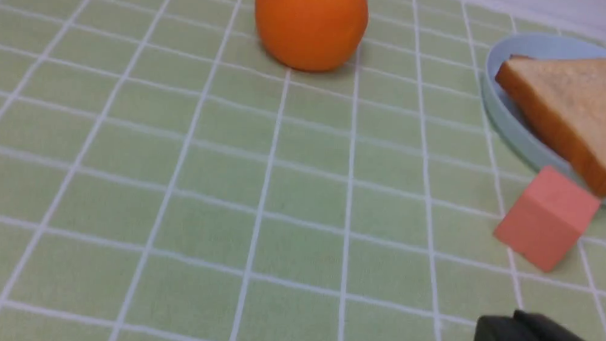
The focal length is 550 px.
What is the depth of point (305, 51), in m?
0.347
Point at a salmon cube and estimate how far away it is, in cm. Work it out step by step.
Pixel: (544, 217)
Edges: (522, 254), (575, 182)
Size in the image = √((575 - 522)² + (254 - 182)²) = 89 px
Real size ≈ 4.7 cm
Depth = focal length × real size / size in the image = 550 × 4.7 / 89 = 29.0 cm
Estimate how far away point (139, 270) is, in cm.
24.1
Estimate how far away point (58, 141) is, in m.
0.279
